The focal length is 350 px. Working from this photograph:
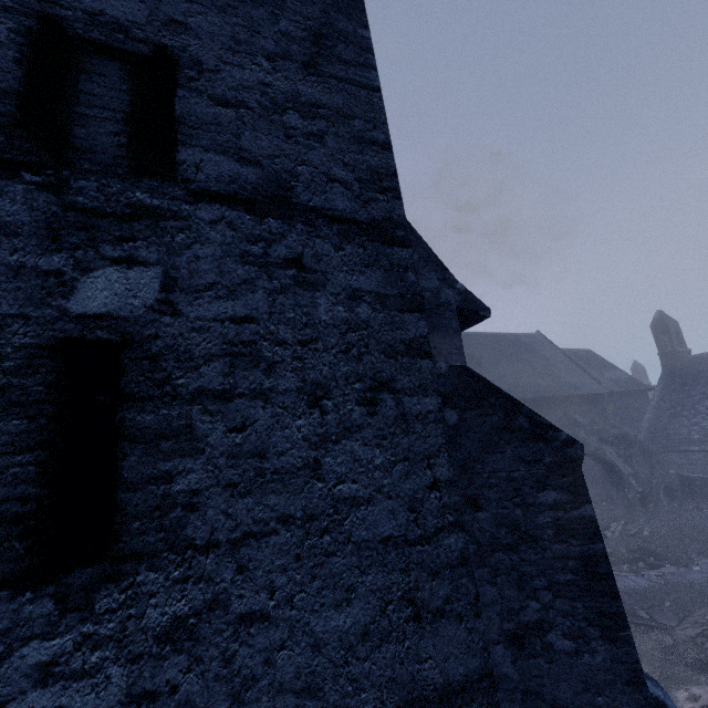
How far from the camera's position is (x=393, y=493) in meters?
1.73

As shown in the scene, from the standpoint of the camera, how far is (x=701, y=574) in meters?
11.5

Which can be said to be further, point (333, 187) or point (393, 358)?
point (333, 187)

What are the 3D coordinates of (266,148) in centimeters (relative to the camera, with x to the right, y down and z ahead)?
(-50, -117, 201)

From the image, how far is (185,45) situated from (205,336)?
173 centimetres

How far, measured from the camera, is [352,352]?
1.86 meters

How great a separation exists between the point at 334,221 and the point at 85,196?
118 centimetres

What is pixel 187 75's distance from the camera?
1.95 metres

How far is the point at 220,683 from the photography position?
1284 millimetres

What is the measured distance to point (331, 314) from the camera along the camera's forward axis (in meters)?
1.88

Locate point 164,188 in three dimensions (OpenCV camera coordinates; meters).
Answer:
(-0.92, -0.80, 1.72)

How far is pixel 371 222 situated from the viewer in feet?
7.09

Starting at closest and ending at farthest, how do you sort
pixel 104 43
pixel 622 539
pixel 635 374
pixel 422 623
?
pixel 422 623 → pixel 104 43 → pixel 622 539 → pixel 635 374

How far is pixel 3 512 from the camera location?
1.19 metres

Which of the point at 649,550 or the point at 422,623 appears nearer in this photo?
the point at 422,623

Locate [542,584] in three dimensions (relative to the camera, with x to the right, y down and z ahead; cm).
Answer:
(226, 276, 424)

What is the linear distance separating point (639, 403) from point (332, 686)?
36307 millimetres

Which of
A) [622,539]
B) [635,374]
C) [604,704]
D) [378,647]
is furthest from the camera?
[635,374]

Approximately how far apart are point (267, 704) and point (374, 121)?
123 inches

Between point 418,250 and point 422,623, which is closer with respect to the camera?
point 422,623

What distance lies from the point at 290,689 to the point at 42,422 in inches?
54.1

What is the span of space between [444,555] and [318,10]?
3.59 m

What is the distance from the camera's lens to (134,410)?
142 cm
